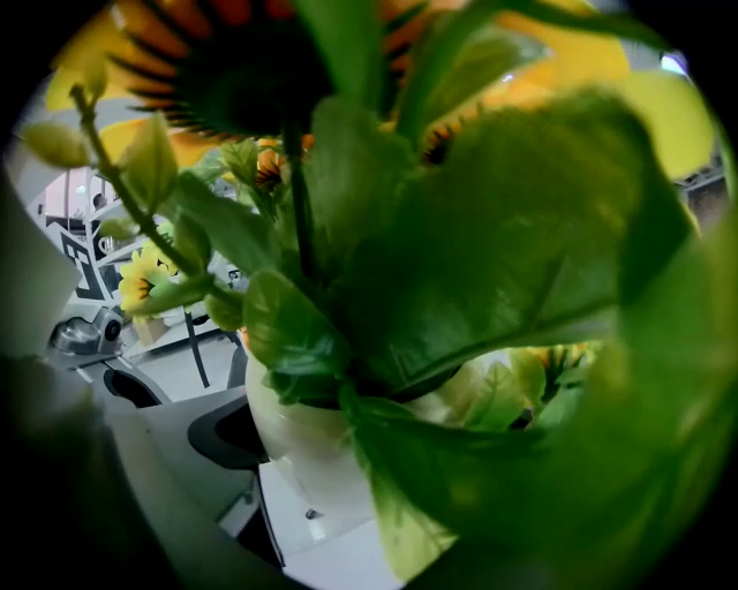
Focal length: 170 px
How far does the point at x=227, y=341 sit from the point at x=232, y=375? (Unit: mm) distance from the point at x=232, y=375 to the point at x=227, y=341 is roughly 1353 mm
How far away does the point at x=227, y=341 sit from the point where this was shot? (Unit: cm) The range from the camera to the point at x=227, y=341 is 128.9 cm.
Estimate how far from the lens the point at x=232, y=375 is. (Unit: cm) The point at x=232, y=375 sits 33.7 cm from the camera.
